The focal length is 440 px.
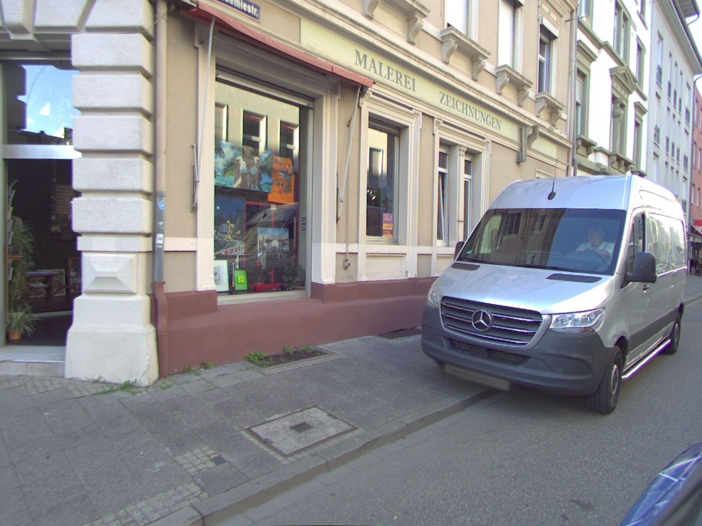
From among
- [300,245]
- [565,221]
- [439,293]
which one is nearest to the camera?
[439,293]

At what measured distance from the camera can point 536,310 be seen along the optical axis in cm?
428

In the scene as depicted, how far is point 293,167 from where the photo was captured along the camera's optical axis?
683 cm

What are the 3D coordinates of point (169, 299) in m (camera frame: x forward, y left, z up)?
(4.73, 2.02, -0.39)

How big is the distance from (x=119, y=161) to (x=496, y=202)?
4.72 metres

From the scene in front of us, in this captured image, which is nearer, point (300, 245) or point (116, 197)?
point (116, 197)

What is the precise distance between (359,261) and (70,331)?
13.7 ft

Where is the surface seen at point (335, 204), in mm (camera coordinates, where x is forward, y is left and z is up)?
(6678, 248, 863)

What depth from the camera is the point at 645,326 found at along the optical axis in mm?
5186

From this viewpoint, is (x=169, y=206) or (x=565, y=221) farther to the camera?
(x=565, y=221)

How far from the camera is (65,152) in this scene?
4.71m

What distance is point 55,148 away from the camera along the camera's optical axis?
4.74 meters

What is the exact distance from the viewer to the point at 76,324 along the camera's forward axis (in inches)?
172

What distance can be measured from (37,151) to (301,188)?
3465 mm

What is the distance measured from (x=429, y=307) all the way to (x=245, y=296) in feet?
8.06

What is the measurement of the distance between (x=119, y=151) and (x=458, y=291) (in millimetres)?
3880

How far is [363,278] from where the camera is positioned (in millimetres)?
7206

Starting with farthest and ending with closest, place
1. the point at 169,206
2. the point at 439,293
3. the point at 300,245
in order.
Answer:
the point at 300,245 → the point at 439,293 → the point at 169,206

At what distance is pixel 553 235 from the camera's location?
634 cm

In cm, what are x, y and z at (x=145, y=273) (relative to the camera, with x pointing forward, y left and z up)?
(457, 221, -11)

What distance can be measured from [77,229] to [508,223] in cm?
565

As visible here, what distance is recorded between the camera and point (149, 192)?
4589 millimetres

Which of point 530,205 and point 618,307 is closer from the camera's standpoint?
point 618,307
